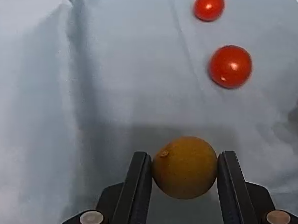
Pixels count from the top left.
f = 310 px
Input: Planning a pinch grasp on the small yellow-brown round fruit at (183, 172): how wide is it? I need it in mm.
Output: About 24 mm, judging by the image.
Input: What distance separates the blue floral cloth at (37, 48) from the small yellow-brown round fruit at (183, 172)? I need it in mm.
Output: That's roughly 151 mm.
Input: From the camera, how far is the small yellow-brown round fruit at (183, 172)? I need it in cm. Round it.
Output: 11 cm from the camera.
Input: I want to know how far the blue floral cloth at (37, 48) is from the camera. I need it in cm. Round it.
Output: Looks like 20 cm.
